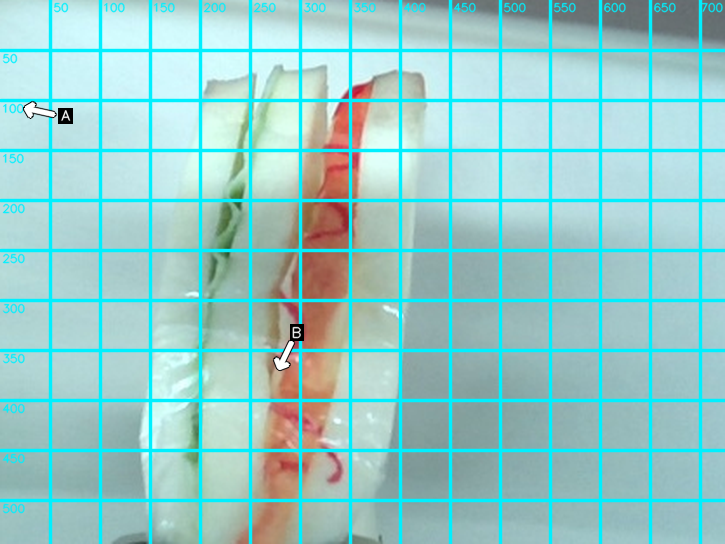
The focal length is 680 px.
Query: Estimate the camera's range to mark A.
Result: Estimated at 21.8 cm.
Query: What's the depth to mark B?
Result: Close to 12.1 cm.
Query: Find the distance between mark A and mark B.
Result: Somewhere around 15.5 cm.
